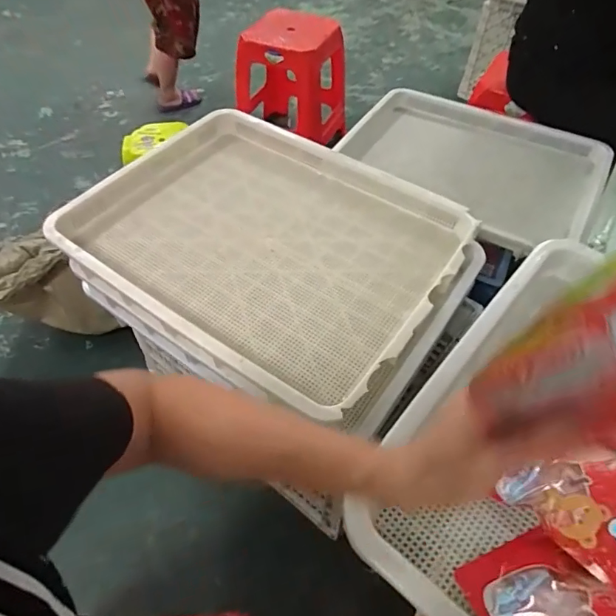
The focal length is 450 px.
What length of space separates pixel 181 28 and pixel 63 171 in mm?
731

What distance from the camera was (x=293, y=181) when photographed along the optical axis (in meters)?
0.93

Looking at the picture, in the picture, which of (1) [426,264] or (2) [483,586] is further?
(1) [426,264]

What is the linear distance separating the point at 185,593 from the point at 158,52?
76.81 inches

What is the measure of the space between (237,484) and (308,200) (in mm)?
695

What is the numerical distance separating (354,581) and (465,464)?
938mm

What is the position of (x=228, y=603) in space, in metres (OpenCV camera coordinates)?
(-0.178, 0.661, 1.019)

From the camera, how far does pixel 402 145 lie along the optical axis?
49.83 inches

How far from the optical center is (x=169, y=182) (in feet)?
3.09

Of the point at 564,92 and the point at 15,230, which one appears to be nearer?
the point at 564,92

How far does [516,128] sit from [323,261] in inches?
31.56

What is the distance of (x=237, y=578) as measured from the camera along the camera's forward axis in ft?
3.40

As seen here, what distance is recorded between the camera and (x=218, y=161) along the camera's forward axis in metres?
0.97

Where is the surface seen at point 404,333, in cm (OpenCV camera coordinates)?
(14.0, 3.7, 66.0)

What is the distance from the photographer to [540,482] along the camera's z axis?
0.43 m

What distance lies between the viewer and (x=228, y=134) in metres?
1.01

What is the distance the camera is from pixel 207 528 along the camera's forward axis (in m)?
1.07

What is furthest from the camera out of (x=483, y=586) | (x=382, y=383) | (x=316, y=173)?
(x=316, y=173)

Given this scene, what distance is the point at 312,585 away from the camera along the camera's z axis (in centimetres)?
104.3

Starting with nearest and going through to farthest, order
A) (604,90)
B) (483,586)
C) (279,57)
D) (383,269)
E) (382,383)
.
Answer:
(483,586) → (382,383) → (383,269) → (604,90) → (279,57)

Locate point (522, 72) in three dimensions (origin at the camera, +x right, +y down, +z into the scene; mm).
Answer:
(618, -678, 1311)

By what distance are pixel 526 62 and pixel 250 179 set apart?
922 millimetres

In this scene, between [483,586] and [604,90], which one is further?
[604,90]
